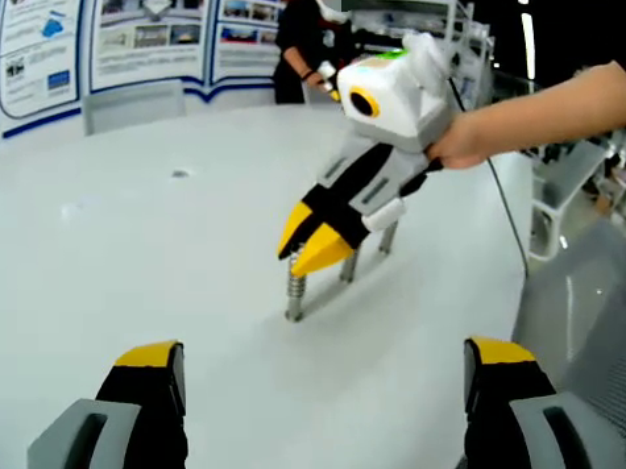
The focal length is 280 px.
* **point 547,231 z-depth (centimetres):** 97.7
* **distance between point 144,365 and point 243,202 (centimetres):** 38.1
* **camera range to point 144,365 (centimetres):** 7.8
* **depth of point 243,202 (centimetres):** 44.2
